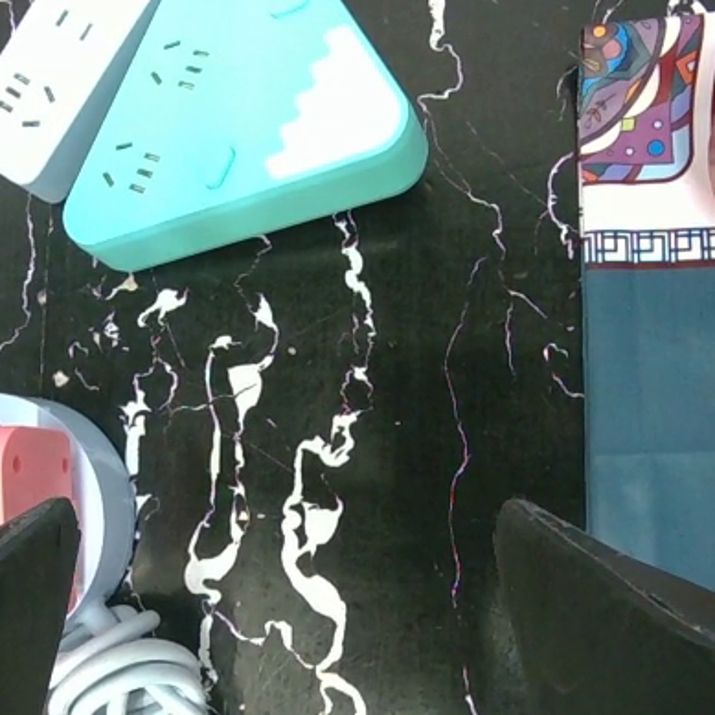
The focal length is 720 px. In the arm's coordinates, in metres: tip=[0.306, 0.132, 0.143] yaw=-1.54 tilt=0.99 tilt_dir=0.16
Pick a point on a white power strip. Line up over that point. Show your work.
White power strip: at (32, 122)
Going straight down, the gripper lands at: (357, 512)
Offset right in the picture ≈ -0.121 m
Offset up in the picture ≈ 0.153 m
Picture right, in the arm's axes = (cos(yaw), sin(yaw)) = (cos(-1.54), sin(-1.54)) = (0.031, -1.000)
Picture up, in the arm's axes = (-sin(yaw), cos(yaw)) = (1.000, 0.031)
Move = offset right · picture right + offset up · picture up = -0.121 · (0.031, -1.000) + 0.153 · (1.000, 0.031) = (0.149, 0.126) m
New position = tip + move = (0.306, 0.132) + (0.149, 0.126) = (0.455, 0.258) m
Distance to move = √(0.149² + 0.126²) = 0.195 m
Lined up already (within 0.02 m)? 0.195 ≥ 0.02, so no
